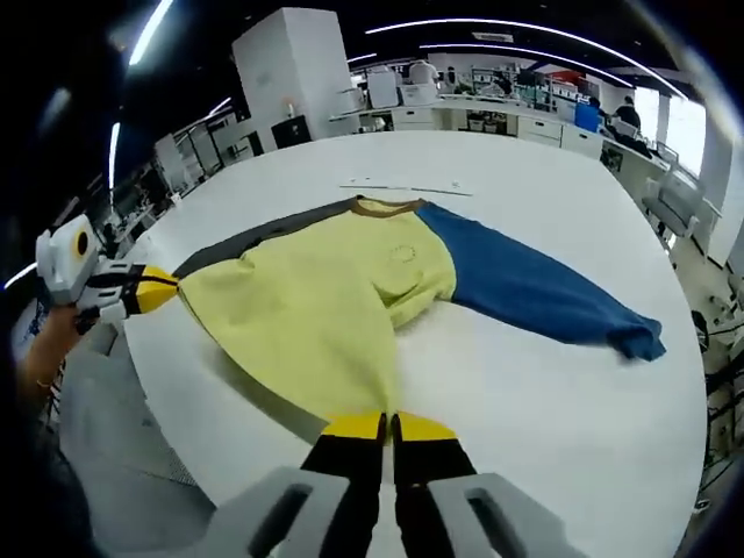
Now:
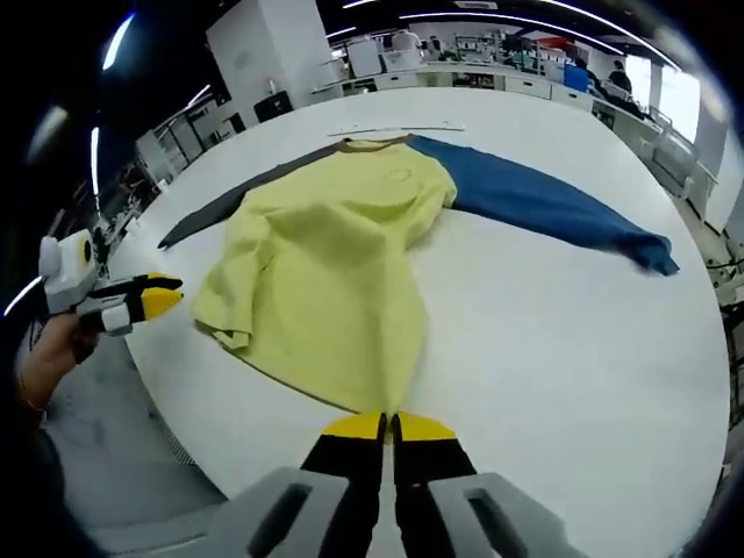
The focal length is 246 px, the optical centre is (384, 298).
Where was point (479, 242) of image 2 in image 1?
[469, 341]
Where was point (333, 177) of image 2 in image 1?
[342, 245]
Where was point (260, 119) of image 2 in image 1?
[278, 144]
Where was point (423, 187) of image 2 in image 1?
[424, 275]
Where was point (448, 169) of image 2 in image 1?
[451, 251]
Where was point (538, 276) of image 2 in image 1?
[517, 377]
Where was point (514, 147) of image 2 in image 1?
[520, 219]
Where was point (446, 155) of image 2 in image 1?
[451, 232]
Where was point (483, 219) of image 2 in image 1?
[476, 314]
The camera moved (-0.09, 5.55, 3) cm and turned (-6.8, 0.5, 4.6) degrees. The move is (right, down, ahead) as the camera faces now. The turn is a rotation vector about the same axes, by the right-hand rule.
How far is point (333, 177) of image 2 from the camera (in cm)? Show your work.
Match in image 1: (342, 245)
Lens distortion: too large to triangulate
Depth ≈ 30.4 cm
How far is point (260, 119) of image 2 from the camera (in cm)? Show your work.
Match in image 1: (278, 144)
Lens distortion: too large to triangulate
Depth ≈ 187.2 cm
